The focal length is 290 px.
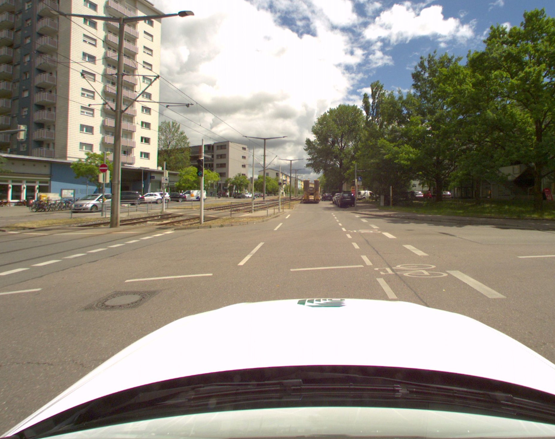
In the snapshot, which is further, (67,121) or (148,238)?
(67,121)

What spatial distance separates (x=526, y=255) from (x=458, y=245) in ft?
5.68

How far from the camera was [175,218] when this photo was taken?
842 inches

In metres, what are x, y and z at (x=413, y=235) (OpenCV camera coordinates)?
(4.95, 0.58, 10.04)

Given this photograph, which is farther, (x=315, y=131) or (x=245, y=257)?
(x=315, y=131)

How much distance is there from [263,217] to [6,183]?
3781 cm

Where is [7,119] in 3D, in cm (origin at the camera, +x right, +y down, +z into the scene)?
(-4259, -1612, 5179)

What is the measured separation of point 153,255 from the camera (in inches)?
323

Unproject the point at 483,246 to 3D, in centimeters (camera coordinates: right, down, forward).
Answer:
(576, 78, 754)

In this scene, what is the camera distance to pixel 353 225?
13689 mm

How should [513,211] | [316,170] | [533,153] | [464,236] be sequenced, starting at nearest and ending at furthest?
[464,236]
[533,153]
[513,211]
[316,170]

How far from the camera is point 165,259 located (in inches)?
298

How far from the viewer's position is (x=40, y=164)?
41421 millimetres

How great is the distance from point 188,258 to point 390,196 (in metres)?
23.9

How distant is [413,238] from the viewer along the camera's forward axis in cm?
942

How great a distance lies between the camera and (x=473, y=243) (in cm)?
802

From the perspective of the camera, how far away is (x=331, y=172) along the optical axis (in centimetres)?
6122

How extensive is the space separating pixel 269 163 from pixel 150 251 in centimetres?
3562

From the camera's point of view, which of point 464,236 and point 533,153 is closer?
point 464,236

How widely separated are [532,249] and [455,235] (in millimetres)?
2970

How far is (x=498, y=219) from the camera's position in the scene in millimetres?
14546

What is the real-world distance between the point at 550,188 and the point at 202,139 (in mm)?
30081

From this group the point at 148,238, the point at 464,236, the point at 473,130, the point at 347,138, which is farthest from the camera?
the point at 347,138
